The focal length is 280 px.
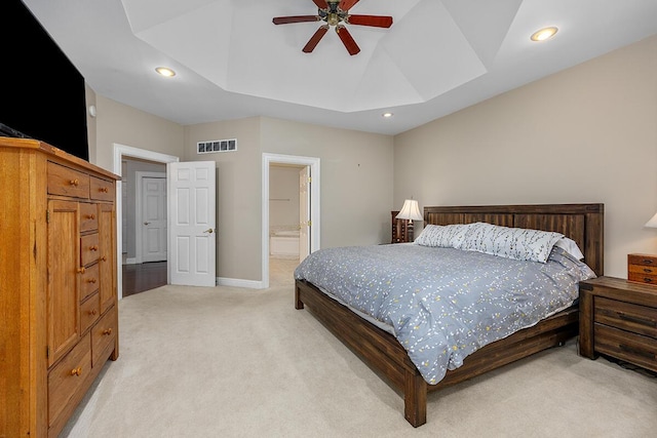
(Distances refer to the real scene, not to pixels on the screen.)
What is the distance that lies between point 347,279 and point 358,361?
64 centimetres

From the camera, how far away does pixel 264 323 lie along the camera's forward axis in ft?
9.64

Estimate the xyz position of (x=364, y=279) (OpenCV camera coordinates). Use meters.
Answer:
(0.27, 0.45, 2.09)

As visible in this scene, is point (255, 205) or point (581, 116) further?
point (255, 205)

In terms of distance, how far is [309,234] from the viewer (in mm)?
4734

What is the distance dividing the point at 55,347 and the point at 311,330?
189 cm

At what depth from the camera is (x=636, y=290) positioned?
1979 millimetres

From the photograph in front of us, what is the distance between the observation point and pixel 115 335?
2164 mm

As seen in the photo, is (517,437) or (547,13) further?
(547,13)

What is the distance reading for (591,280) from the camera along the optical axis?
2.29m

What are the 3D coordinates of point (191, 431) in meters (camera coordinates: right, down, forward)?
(-0.73, 1.13, 1.49)

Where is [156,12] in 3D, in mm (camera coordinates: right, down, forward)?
(-1424, -1709, 2332)

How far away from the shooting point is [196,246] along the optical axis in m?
4.39

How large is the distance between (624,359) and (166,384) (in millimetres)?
3217

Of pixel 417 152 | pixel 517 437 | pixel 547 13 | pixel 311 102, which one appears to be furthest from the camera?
pixel 417 152

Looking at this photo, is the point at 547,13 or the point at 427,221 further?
the point at 427,221

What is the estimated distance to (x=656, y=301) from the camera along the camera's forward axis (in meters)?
1.86

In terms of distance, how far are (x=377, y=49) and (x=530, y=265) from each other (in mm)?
2764

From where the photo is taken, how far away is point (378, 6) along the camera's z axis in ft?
8.51

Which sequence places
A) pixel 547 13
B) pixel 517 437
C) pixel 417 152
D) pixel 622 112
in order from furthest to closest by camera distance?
pixel 417 152 > pixel 622 112 > pixel 547 13 > pixel 517 437

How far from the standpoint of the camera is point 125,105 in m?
3.82

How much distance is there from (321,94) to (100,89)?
2.68m

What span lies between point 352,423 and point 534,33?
10.4ft
